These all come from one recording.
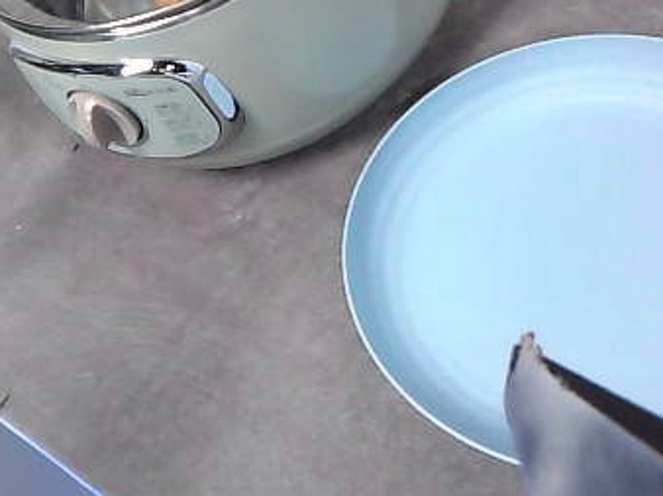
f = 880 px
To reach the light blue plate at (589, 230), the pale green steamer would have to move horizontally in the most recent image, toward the right.
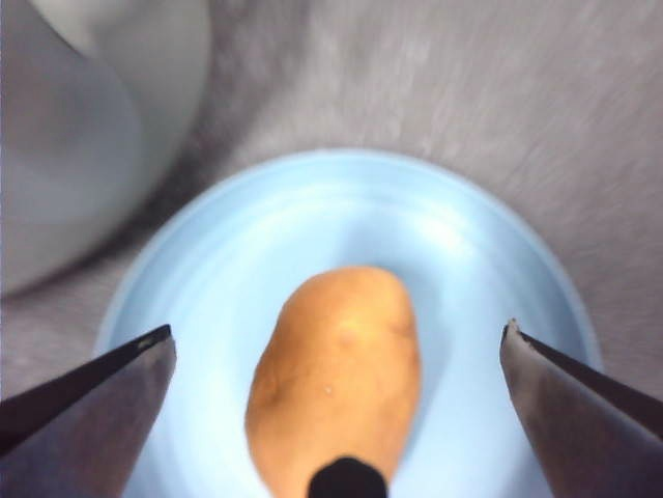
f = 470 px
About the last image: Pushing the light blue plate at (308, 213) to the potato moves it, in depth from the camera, closer
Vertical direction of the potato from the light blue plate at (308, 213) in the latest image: down
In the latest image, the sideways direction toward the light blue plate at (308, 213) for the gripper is left.
